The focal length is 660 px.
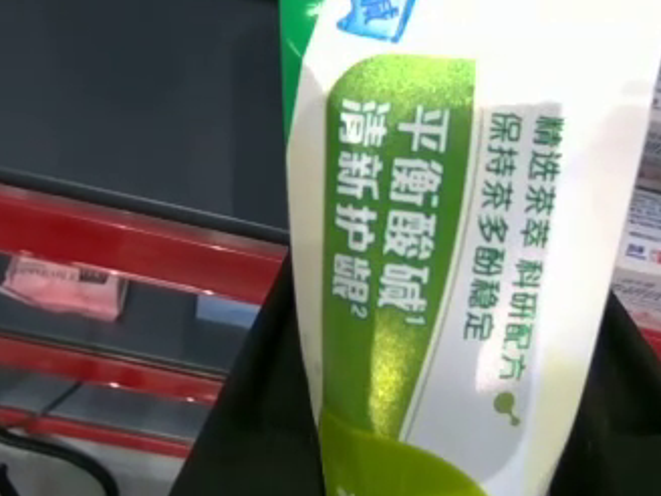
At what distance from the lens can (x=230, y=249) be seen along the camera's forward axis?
12.09 inches

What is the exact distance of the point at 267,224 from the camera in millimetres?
298

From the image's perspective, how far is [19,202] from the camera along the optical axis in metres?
0.30

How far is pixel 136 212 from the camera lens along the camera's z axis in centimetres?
30.1

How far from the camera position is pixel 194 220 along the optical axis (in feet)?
0.97

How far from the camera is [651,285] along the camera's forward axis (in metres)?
0.29
